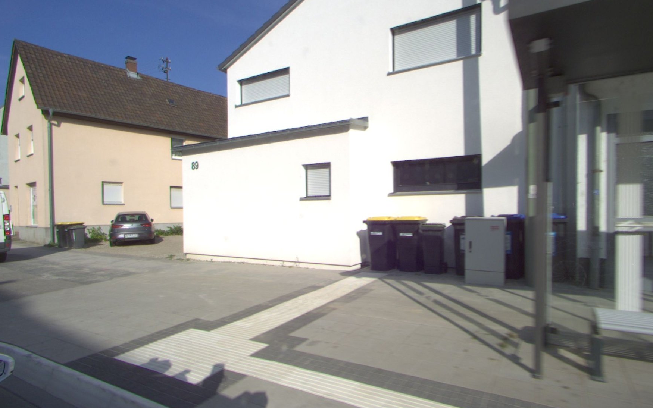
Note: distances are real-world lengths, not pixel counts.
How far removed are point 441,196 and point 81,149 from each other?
1831 centimetres

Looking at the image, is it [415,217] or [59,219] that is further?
[59,219]

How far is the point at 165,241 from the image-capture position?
687 inches

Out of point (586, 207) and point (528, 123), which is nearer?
point (586, 207)

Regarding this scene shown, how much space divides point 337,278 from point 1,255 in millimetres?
11620

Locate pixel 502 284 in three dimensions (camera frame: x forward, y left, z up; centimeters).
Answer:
(564, -278, -122)

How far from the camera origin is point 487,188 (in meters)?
7.02

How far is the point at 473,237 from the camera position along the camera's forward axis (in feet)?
19.4

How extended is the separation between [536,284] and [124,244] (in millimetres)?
16002

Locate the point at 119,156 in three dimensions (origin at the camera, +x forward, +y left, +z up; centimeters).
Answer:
(1981, 1089, 239)

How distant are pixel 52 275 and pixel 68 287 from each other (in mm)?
2159

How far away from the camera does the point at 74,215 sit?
18.2m

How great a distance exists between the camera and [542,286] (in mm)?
5377

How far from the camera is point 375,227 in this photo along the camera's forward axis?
7.39 metres

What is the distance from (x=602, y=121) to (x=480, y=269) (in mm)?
2719

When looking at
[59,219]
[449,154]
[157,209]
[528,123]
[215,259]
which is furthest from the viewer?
[157,209]

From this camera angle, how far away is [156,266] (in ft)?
31.6

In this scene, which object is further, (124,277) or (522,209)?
(124,277)

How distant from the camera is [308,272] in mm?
7607

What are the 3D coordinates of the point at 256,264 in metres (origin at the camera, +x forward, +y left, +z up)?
(9.10, 1.73, -1.45)

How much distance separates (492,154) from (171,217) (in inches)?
760

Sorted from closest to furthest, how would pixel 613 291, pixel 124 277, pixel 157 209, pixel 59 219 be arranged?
pixel 613 291
pixel 124 277
pixel 59 219
pixel 157 209

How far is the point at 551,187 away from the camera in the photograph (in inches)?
128
